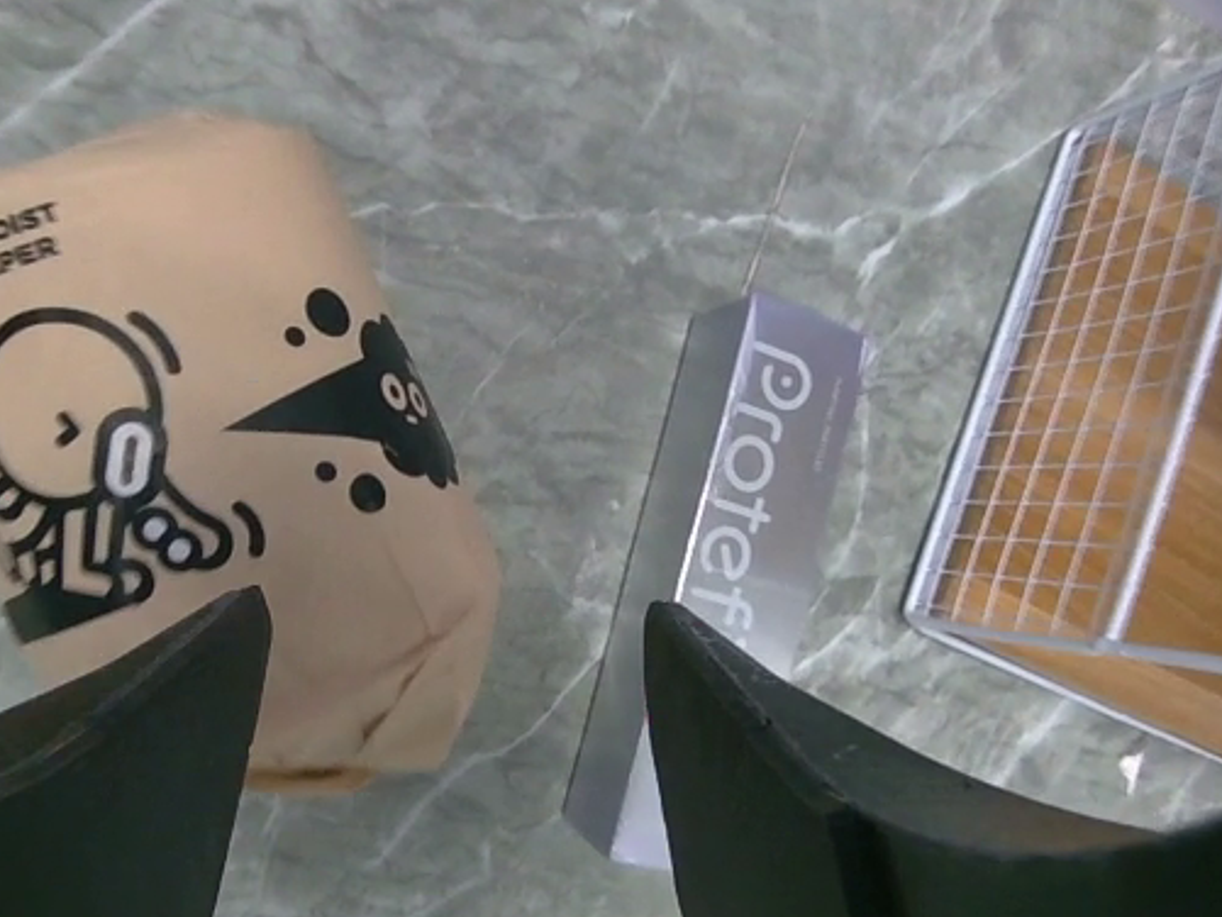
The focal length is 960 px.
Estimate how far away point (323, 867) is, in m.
0.282
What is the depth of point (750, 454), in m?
0.277
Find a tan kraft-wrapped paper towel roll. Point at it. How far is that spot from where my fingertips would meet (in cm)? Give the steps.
Where the fingertips would meet: pixel (451, 620), depth ~ 14.9 cm
Tan kraft-wrapped paper towel roll: pixel (169, 388), depth ~ 16.7 cm
Ahead = object depth - fingertip depth = 16.7 - 14.9 = 1.8 cm
Right of the fingertips ~ -5.0 cm
Down from the fingertips ~ -3.8 cm
Straight-line distance = sqrt(ahead**2 + right**2 + down**2) = sqrt(1.8**2 + (-5.0)**2 + (-3.8)**2) = 6.5 cm
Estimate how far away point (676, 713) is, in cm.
12.3
